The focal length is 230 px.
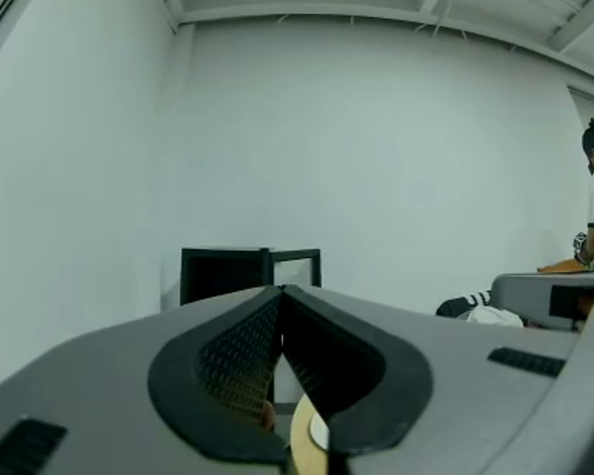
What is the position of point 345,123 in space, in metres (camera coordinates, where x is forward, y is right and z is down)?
(1.308, 0.313, -0.690)

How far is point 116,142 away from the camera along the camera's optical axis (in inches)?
34.09

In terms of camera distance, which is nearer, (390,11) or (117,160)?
(117,160)

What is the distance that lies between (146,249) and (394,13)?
2.360 metres

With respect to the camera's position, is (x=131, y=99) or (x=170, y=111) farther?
(x=170, y=111)

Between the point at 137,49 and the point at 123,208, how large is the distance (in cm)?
89.4

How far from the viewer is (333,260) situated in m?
1.319

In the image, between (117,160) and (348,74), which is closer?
(117,160)

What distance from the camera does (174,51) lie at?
1159 millimetres

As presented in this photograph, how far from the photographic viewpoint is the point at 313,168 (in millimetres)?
1302

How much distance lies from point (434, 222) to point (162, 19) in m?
2.239

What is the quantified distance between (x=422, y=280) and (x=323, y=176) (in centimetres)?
86.0

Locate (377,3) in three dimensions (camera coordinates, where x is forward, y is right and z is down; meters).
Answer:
(1.115, 0.652, -1.647)

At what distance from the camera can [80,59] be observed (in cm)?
50.9

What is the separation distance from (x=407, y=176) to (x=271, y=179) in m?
0.829

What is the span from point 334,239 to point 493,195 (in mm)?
1191

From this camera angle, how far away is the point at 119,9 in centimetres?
58.0

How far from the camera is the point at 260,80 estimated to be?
1.269m

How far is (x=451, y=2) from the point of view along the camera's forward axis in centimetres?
110.6

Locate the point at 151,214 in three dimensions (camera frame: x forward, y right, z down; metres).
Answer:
(1.207, -0.838, -0.100)

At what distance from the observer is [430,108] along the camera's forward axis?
1340 millimetres
